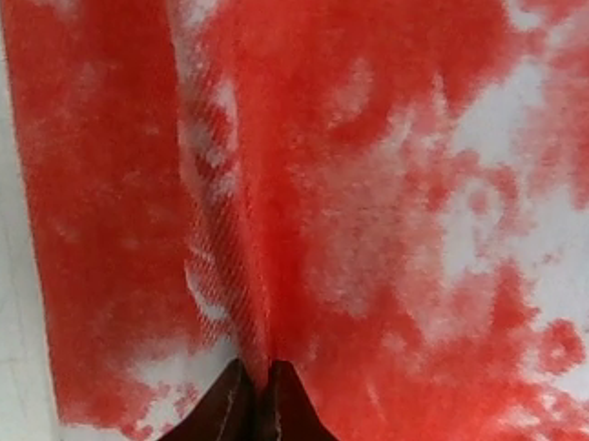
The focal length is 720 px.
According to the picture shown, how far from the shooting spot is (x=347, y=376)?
0.148m

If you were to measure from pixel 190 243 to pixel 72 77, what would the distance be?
3.7cm

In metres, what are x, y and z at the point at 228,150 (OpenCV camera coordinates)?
(-0.012, -0.012, 0.129)

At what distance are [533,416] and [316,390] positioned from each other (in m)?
0.046

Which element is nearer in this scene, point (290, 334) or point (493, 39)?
point (493, 39)

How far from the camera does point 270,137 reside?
0.431 ft

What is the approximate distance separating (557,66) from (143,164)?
0.075m

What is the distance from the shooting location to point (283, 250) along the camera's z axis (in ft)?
0.458

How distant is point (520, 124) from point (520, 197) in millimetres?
14

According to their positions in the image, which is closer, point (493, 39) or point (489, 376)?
point (493, 39)

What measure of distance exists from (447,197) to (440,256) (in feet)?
0.039

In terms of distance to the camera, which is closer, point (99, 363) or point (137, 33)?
point (137, 33)

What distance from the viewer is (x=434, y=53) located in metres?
0.124

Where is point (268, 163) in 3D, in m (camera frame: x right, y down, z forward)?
(-0.005, -0.010, 0.133)

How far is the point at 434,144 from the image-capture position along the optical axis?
0.130 m

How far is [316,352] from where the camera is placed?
14.6 cm

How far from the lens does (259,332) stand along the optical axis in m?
0.142

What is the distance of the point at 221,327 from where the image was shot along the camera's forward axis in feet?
0.473

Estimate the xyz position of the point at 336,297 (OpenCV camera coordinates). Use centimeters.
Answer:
(0.8, 1.6, 14.3)

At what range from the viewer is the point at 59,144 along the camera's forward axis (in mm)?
134

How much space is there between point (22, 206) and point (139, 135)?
2.9 centimetres
